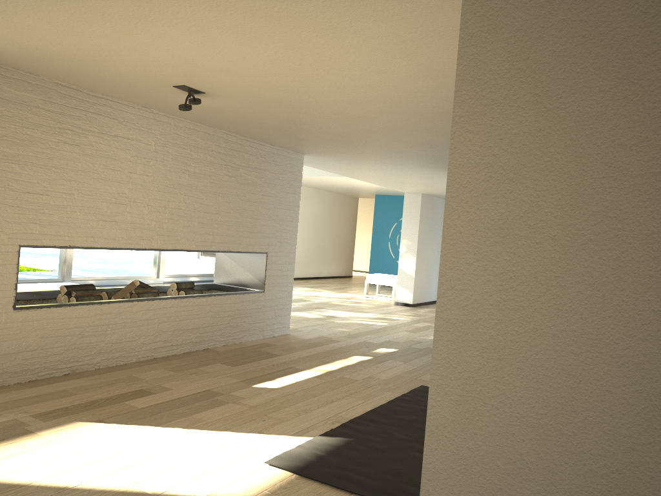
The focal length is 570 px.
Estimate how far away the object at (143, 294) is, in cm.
483.9
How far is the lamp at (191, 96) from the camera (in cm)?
366.8
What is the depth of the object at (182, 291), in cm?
533.3
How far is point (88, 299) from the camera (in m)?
4.312
